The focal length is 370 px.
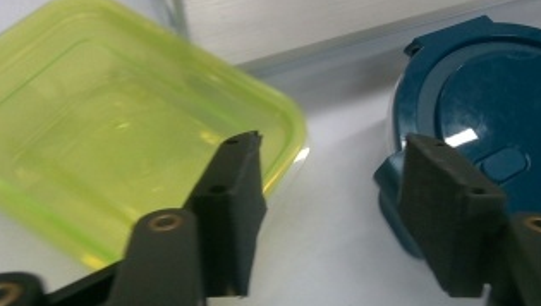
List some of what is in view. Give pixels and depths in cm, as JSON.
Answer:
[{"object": "square container", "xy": [105, 128], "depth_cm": 22.7}]

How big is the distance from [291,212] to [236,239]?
12.7 centimetres

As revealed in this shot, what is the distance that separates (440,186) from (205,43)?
196 millimetres

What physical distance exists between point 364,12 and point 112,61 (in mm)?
170

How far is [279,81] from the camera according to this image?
0.251m

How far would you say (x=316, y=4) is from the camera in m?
0.267

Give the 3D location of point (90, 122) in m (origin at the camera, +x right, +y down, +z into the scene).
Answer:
(-0.104, -0.017, 0.228)

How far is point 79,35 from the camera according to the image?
0.685 ft

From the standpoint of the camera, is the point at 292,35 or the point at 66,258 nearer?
the point at 66,258

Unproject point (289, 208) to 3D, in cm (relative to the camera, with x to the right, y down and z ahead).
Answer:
(1.1, 3.2, 21.0)

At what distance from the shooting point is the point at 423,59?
7.07 inches

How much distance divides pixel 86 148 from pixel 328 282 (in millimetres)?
154

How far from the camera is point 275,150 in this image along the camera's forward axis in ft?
0.580

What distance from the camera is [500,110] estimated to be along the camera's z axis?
0.547 ft

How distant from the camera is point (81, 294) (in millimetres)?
70

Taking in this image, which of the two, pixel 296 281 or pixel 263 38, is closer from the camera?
pixel 296 281

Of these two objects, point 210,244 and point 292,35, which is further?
point 292,35

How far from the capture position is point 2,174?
21.1 cm
